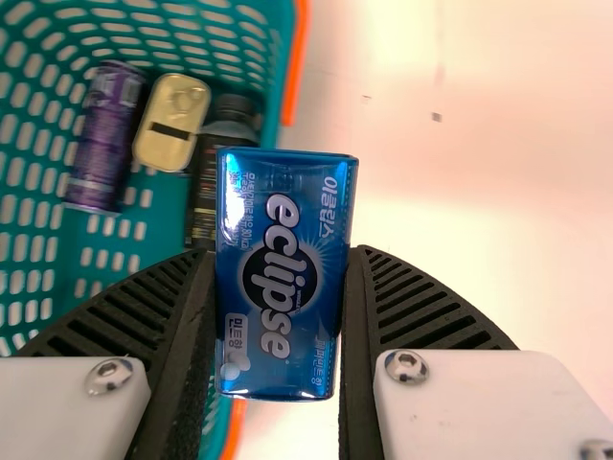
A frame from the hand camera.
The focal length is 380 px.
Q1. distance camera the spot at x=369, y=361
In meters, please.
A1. Close to 0.077m.

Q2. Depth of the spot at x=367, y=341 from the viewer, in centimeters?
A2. The depth is 8.2cm.

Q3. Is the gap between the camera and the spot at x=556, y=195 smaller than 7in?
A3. no

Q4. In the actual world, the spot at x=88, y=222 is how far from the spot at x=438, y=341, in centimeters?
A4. That's roughly 43.8cm.

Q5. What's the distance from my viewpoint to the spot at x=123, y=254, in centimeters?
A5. Depth: 41.9cm.

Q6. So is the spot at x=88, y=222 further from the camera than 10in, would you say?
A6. yes

